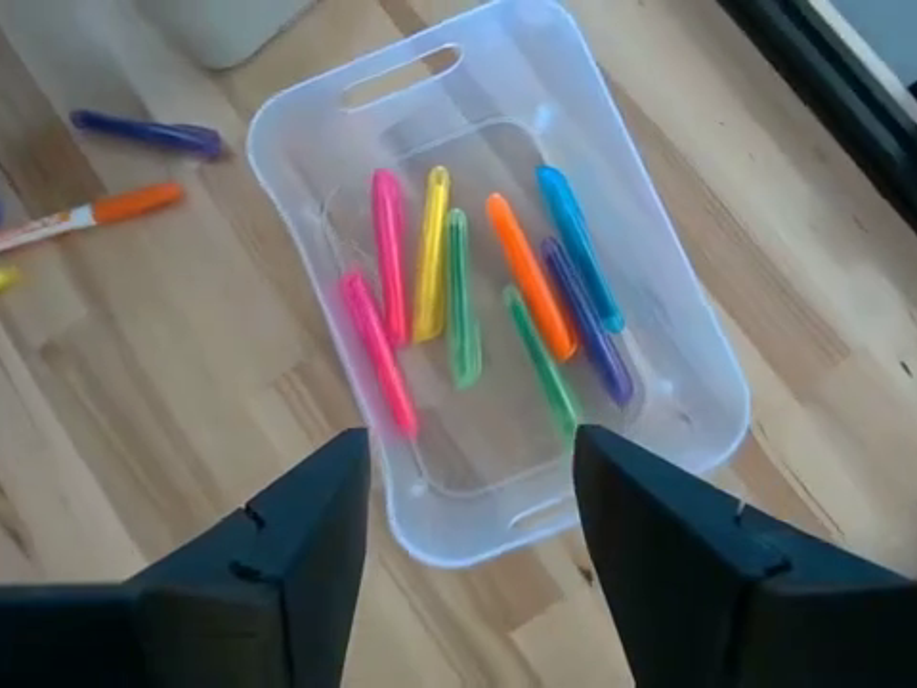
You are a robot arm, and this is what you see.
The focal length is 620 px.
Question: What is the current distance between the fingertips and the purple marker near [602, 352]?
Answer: 20.6 cm.

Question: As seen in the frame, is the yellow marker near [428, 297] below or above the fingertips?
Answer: Above.

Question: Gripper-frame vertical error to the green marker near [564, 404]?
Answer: Down by 7.6 cm.

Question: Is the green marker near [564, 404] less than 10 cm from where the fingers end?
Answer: No.

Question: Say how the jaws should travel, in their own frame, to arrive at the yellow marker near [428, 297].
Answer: Left by 0.6 cm, down by 2.9 cm, forward by 19.8 cm.

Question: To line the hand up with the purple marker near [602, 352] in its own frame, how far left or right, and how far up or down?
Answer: Right by 7.7 cm, down by 5.3 cm.

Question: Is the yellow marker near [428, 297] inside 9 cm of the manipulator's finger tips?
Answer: No.

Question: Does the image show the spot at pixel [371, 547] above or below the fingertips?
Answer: Below.

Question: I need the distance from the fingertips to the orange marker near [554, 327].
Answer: 19.9 cm.

